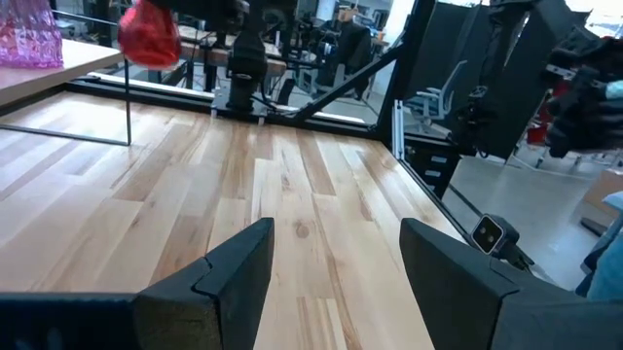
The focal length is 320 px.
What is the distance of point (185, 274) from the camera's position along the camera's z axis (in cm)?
6.6

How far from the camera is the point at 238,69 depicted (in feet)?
2.249

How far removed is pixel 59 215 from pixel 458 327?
1.338 feet

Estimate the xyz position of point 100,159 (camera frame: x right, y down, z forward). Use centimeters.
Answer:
(-31.1, -2.6, 45.7)

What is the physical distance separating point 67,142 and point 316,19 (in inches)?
108.81

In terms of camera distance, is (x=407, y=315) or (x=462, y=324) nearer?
(x=462, y=324)

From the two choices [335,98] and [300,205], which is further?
[335,98]

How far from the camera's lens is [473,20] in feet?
10.444

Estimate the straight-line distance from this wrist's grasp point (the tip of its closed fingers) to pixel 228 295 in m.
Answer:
0.054

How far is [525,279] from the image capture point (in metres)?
0.064

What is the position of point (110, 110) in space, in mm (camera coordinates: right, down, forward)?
(-407, -135, 626)

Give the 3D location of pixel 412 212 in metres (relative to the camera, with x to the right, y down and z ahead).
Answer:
(0.161, 0.057, 0.515)

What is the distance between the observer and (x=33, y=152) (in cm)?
43.7

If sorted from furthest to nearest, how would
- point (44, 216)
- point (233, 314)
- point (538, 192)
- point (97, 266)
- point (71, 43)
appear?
point (538, 192) > point (71, 43) > point (44, 216) > point (97, 266) > point (233, 314)

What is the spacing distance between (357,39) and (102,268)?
2.985 m

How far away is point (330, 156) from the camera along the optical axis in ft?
2.163

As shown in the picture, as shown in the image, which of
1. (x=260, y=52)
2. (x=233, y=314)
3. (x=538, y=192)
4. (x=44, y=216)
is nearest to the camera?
(x=233, y=314)

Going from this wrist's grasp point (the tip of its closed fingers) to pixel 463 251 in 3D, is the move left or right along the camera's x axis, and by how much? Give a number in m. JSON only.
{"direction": "right", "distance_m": 0.027}

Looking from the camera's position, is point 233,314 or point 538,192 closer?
point 233,314

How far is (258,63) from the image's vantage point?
0.684 meters

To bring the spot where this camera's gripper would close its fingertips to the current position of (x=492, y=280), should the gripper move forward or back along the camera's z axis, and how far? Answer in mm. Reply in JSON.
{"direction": "back", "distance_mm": 45}

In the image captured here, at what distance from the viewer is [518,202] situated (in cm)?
303.0

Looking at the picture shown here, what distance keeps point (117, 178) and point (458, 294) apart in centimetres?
46.2

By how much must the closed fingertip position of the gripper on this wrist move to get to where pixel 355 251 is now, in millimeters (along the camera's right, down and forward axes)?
(42, 72, 282)

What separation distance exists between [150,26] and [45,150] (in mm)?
262

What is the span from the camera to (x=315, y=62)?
8.200ft

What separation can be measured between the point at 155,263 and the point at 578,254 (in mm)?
3064
